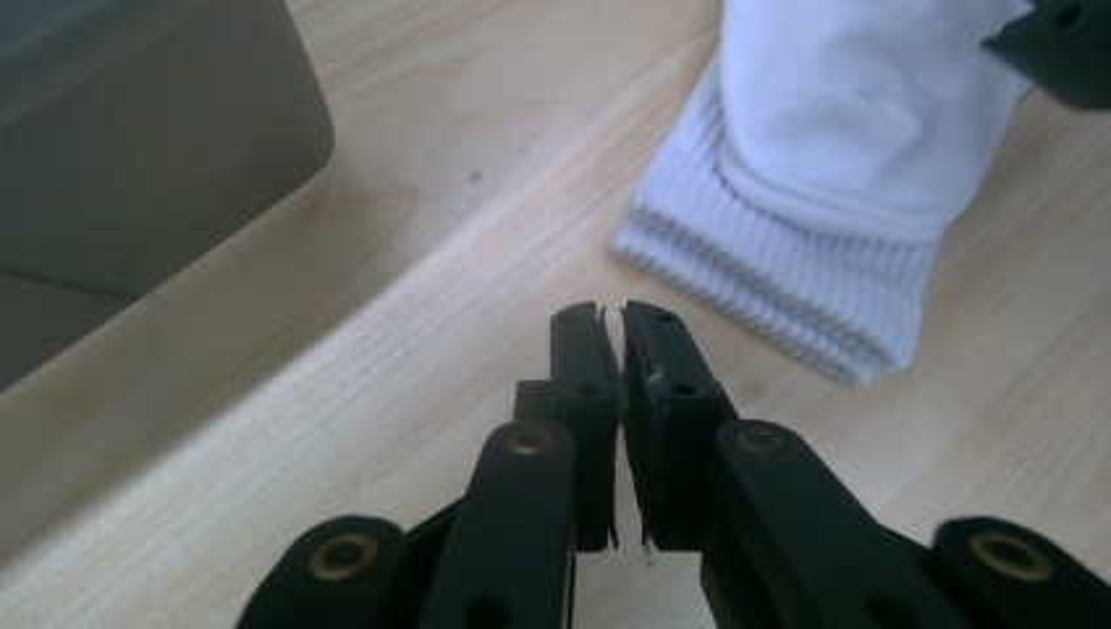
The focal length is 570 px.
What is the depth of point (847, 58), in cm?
13.2
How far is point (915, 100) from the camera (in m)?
0.13
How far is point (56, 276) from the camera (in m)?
0.09
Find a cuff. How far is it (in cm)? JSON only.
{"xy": [787, 286], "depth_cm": 13.0}
